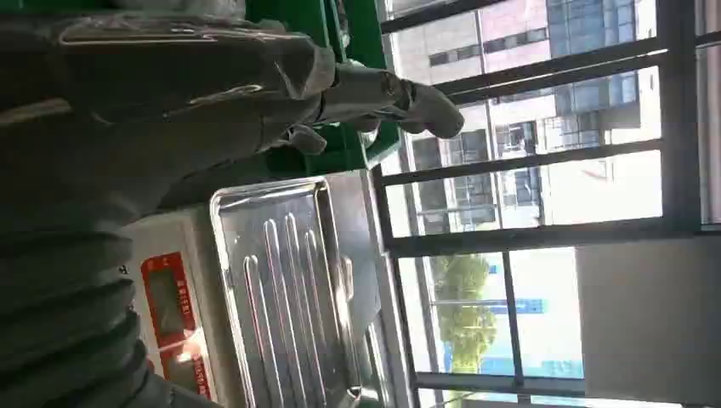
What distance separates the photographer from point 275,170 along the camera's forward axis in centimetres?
54.5

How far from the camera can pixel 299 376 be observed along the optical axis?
407 millimetres

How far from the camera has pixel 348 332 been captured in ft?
1.746
